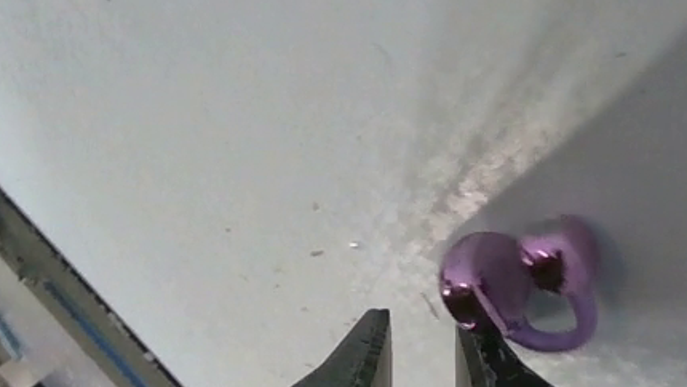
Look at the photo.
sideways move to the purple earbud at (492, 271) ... right: 0.5 inches
